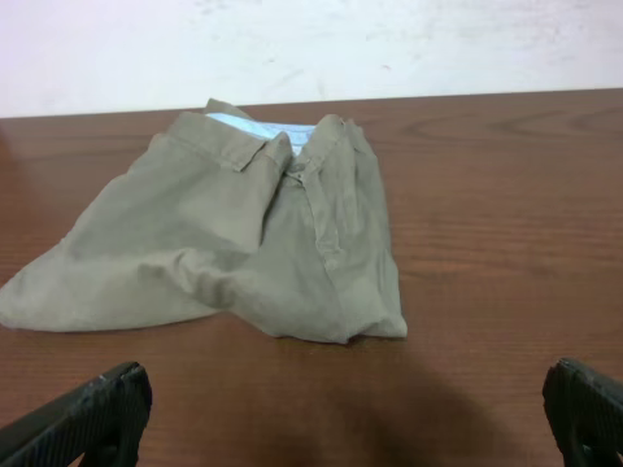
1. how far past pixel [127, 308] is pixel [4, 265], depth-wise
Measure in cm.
10.4 centimeters
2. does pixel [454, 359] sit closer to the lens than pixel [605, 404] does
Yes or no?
no
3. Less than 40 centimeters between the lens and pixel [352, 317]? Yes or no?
yes
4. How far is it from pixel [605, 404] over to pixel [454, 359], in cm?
20.3 centimeters
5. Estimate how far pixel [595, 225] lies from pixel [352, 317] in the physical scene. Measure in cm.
24.3 centimeters
